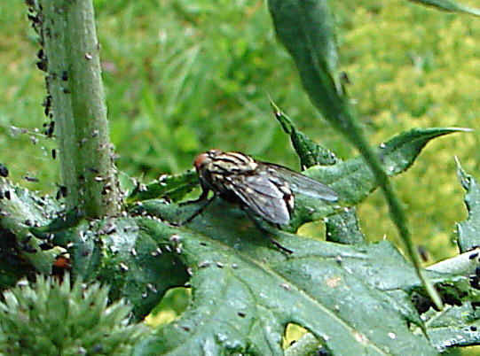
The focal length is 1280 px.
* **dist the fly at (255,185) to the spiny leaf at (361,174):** 1 cm
